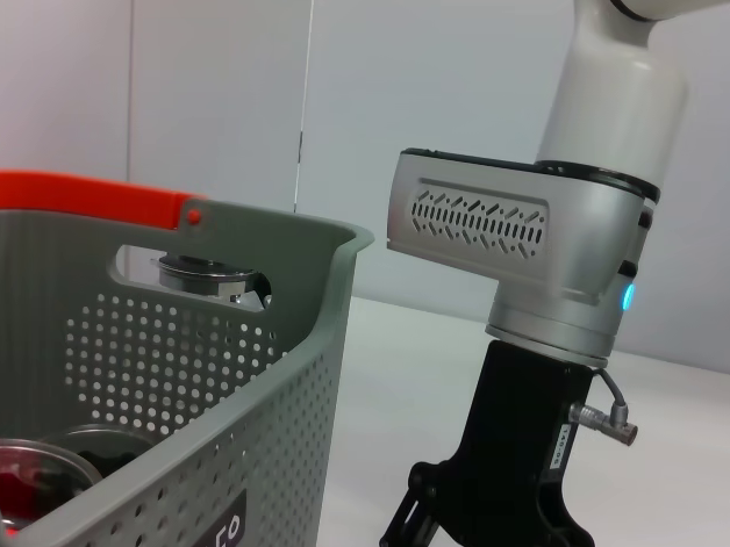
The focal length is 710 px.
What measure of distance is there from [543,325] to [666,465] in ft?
1.085

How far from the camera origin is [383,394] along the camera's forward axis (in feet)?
2.101

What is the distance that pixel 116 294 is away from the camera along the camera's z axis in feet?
1.479

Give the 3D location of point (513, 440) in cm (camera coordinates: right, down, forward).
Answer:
(6.7, 7.6, 32.1)

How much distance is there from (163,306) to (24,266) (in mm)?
90

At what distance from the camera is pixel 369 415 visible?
23.47 inches

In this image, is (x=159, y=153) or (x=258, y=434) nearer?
(x=258, y=434)

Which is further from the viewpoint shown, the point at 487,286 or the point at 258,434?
the point at 487,286

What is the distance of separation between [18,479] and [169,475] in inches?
6.26

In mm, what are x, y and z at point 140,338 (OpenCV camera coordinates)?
(-143, 42, 452)

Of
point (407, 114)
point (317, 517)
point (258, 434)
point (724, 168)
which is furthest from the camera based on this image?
point (407, 114)

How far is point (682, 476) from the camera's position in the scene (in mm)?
553

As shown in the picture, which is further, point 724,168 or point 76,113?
point 724,168

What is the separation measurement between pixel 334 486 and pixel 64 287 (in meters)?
0.220

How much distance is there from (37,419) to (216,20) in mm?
631

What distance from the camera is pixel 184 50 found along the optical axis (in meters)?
0.957

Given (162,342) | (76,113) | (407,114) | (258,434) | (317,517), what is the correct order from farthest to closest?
(407,114) > (76,113) > (162,342) > (317,517) > (258,434)

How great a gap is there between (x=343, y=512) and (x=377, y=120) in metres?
0.574

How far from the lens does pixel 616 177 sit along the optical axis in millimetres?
309

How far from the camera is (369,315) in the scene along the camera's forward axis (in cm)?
87.0

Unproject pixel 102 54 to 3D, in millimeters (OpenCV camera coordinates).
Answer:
(-206, -173, 561)

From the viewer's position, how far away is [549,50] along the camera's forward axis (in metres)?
0.817

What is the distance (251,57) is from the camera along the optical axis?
930 mm
